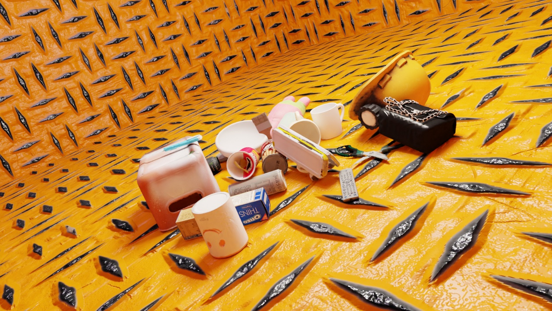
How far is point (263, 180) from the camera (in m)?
0.932
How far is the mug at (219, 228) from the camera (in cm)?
78.7
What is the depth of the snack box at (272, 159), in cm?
108.1
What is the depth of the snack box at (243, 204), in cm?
88.3
